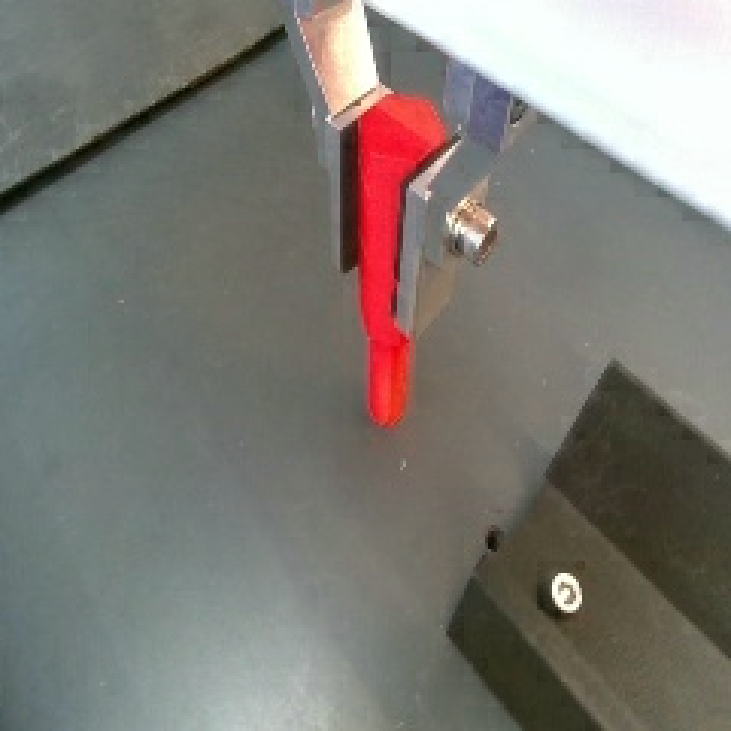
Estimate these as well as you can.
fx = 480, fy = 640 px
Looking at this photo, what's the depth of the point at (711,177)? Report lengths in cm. 6.1 cm.
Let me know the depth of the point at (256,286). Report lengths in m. 0.230 m.
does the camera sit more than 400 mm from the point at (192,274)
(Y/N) N.
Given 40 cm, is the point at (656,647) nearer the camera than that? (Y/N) Y.
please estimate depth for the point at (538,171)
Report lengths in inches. 10.6 in.
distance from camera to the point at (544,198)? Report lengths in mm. 260 mm.
